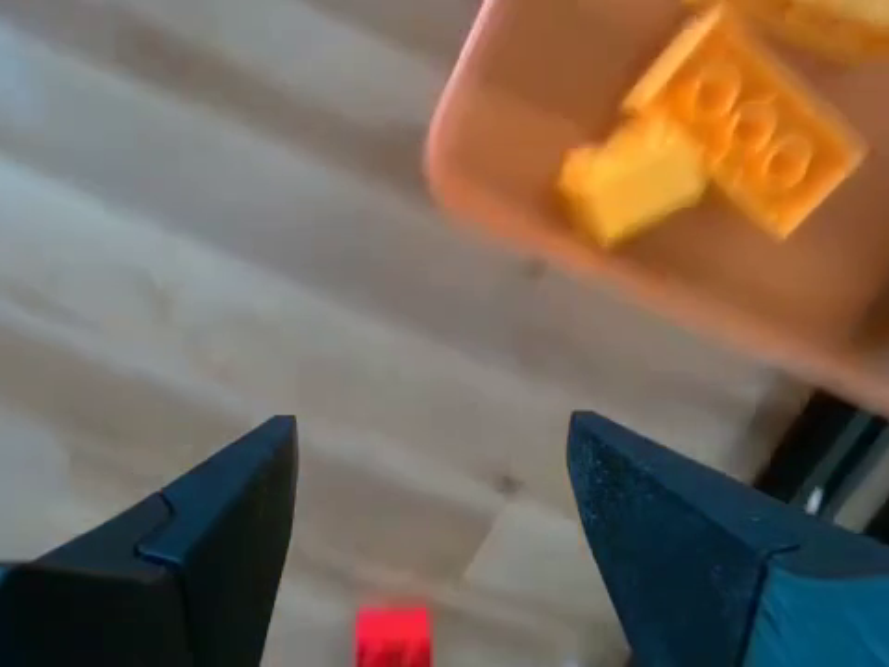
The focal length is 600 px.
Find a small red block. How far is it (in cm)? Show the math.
Position in the image: (393, 629)
Edges: (356, 637), (430, 637)
Span in the image = 430 − 356 = 74 px
Physical span ≈ 3.3 cm
Depth = focal length × physical span / span in the image = 600 × 3.3 / 74 = 26.8 cm
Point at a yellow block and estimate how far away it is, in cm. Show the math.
Position in the image: (784, 149)
Edges: (667, 51), (825, 198)
Span in the image = √((825 − 667)² + (198 − 51)²) = 216 px
Physical span ≈ 6.8 cm
Depth = focal length × physical span / span in the image = 600 × 6.8 / 216 = 18.9 cm
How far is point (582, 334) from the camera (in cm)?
22.9
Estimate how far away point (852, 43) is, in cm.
18.5
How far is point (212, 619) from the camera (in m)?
0.07
